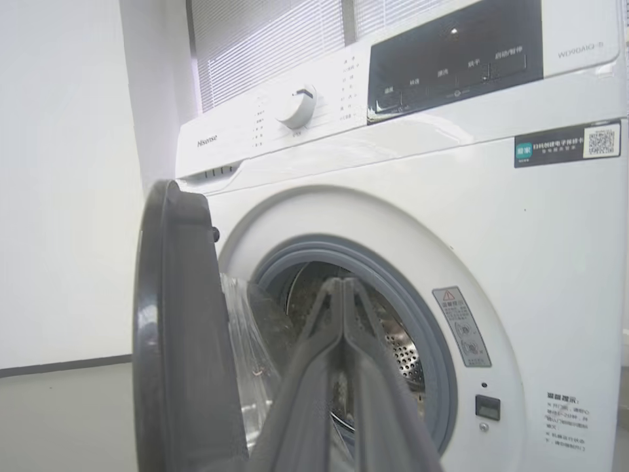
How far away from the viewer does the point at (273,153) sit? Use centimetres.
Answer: 41.5 cm
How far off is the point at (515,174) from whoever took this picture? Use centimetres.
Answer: 23.7 cm
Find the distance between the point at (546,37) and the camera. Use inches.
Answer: 8.8 in
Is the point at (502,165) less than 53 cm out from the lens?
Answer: yep
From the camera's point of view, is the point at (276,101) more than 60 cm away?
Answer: nope
